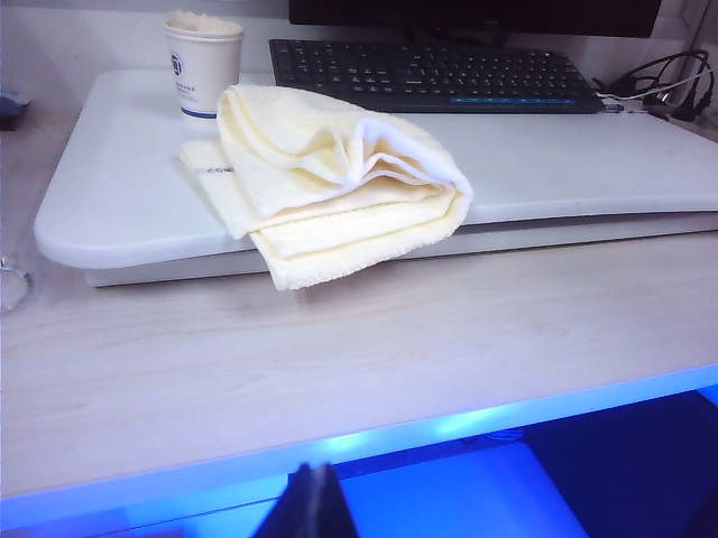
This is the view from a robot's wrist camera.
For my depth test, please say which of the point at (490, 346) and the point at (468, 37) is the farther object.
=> The point at (468, 37).
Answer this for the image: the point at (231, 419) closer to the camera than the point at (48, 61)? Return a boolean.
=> True
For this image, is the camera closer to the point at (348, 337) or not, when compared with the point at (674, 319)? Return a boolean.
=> True
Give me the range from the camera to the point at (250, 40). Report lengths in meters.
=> Roughly 0.667 m.
